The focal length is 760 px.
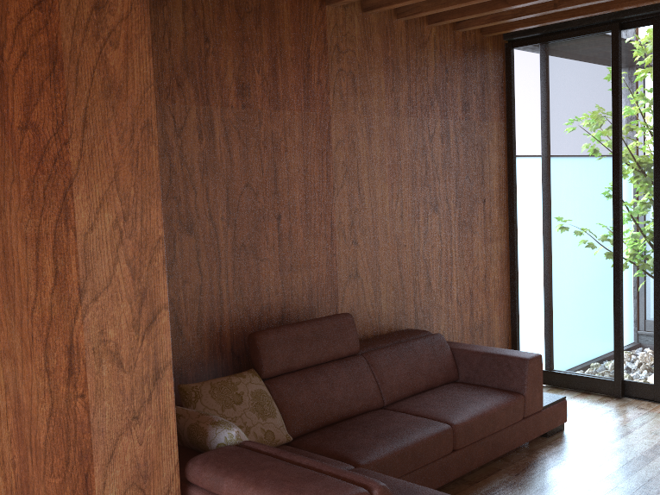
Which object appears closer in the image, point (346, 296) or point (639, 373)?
point (346, 296)

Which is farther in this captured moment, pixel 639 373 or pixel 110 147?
pixel 639 373

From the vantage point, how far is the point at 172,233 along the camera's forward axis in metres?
3.26

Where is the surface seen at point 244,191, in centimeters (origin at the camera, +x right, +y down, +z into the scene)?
(-39, -26, 354)

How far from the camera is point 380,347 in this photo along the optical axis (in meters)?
3.93

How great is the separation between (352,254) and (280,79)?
99 cm

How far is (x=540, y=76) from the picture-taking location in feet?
16.1

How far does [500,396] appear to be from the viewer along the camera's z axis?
3779 mm

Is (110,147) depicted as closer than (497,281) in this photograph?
Yes

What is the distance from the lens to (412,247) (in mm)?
4431

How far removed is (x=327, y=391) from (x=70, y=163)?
5.93 feet

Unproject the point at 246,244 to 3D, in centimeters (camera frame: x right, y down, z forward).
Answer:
(-39, -1, 355)

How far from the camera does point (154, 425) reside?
88.3 inches

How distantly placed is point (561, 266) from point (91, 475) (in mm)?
3585

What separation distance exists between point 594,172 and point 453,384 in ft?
5.51

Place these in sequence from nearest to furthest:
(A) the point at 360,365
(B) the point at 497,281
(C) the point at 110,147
(C) the point at 110,147
(A) the point at 360,365
(B) the point at 497,281

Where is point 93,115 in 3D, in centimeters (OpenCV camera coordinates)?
(-64, -36, 209)

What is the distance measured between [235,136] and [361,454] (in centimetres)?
151

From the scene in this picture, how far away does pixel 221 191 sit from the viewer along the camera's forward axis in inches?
136

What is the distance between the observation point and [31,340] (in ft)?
6.48

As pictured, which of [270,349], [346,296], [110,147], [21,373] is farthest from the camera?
[346,296]

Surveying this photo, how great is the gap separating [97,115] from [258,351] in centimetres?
152

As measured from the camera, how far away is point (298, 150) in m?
3.77
